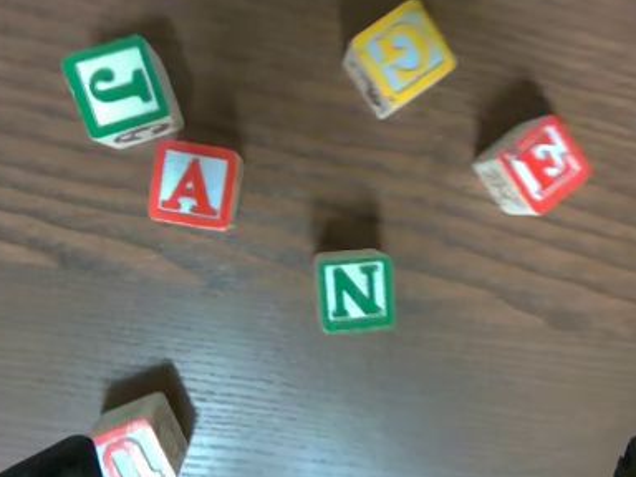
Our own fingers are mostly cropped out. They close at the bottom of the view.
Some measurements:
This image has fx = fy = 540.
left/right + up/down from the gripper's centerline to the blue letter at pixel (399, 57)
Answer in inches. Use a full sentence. In the wrist camera view, aligning the jaws with the blue letter at pixel (399, 57) takes a move of 0.7 inches to the right and 2.3 inches up.
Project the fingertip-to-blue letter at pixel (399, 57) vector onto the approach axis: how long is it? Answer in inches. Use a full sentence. The along-axis distance from the fingertips to the blue letter at pixel (399, 57) works out to 5.8 inches.
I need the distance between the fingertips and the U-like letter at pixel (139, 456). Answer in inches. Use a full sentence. The Euclidean distance from the gripper fingertips to the U-like letter at pixel (139, 456) is 5.7 inches.
